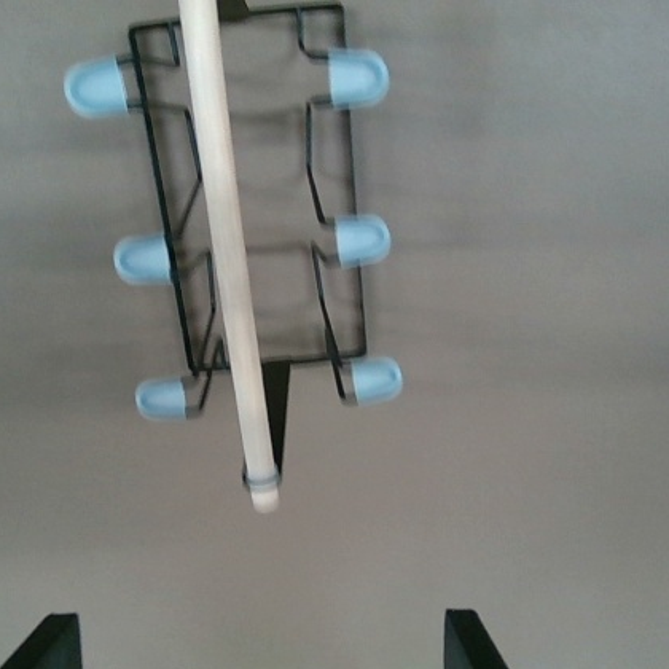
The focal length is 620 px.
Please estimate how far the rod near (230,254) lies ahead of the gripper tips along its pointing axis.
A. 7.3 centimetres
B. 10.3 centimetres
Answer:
B.
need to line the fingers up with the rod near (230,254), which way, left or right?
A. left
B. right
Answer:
A.
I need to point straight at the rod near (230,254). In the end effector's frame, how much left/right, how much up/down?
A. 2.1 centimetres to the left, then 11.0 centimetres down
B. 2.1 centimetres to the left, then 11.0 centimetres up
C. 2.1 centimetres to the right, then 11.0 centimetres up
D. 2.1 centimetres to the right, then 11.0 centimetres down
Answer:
B.
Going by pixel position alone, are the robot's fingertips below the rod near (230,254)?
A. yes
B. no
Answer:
A.
